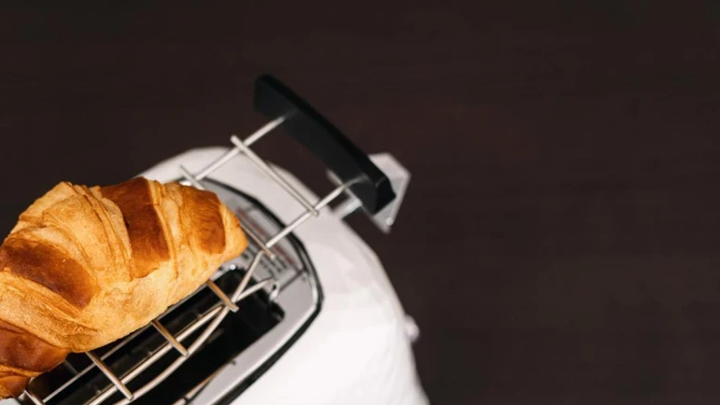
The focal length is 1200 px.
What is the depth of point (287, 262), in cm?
57.9
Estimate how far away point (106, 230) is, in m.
0.50
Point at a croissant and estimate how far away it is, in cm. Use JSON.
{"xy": [91, 275], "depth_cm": 49.4}
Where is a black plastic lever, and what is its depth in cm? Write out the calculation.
Position in the image: (323, 142)
Endpoints: (258, 80), (390, 202)
Apparent size = √((390 - 258)² + (202 - 80)²) = 180 px
Real size ≈ 8.5 cm
Distance from the camera = focal length · real size / apparent size = 1200 · 8.5 / 180 = 56.7 cm
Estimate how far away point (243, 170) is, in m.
0.61
